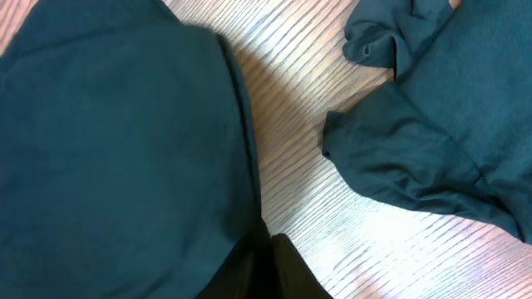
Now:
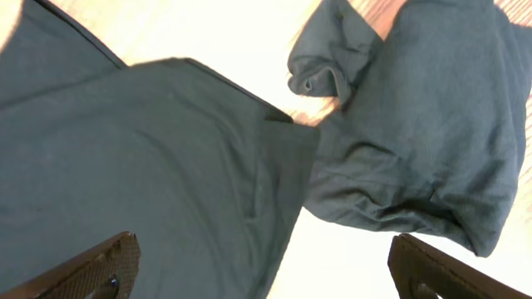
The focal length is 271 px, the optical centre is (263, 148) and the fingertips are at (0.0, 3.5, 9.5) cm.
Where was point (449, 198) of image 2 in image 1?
[498, 184]
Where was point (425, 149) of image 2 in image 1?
[481, 130]
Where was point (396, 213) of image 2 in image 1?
[437, 193]
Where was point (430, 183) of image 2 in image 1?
[478, 167]
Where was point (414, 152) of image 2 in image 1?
[469, 132]
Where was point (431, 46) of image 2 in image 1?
[512, 17]
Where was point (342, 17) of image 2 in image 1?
out of view
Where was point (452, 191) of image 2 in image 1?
[503, 176]
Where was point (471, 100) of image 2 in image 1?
out of view
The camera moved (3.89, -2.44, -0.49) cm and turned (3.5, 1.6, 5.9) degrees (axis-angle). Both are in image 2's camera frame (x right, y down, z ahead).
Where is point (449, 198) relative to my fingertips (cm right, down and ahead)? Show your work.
Match in image 1: (498, 184)
Lens distortion: small
With the camera's turn undone = (498, 184) rotated by (-3.5, -1.6, -5.9) degrees = (490, 176)
Parallax in x = 490 - 449 = 41 px
Pixels from centre = 490 - 263 = 227 px
Depth = (focal length × move right - pixels from centre × move ahead) / parallax = (271 × 3.89 - 227 × (-0.49)) / 41 = (1054.19 - (-111.23)) / 41 = 1165.42 / 41 = 28.4 cm
Right of the camera ≈ 19.8 cm
Down from the camera ≈ 5.4 cm
Offset = (right, down, depth) - fingertips = (19.8, 5.4, 28.4) - (0.0, 3.5, 9.5) = (19.8, 1.9, 18.9) cm
Between the fingers? no
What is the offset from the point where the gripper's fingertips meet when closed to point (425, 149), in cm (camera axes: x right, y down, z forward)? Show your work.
Match in image 1: (481, 130)
Lens distortion: small
With the camera's turn undone = (481, 130) rotated by (-3.5, -1.6, -5.9) degrees = (466, 125)
Parallax in x = 466 - 425 = 41 px
Pixels from centre = 466 - 263 = 203 px
Depth = (focal length × move right - pixels from centre × move ahead) / parallax = (271 × 3.89 - 203 × (-0.49)) / 41 = (1054.19 - (-99.47)) / 41 = 1153.66 / 41 = 28.1 cm
Right of the camera ≈ 17.0 cm
Down from the camera ≈ 0.2 cm
Offset = (right, down, depth) - fingertips = (17.0, 0.2, 28.1) - (0.0, 3.5, 9.5) = (17.0, -3.3, 18.6) cm
Between the fingers? no
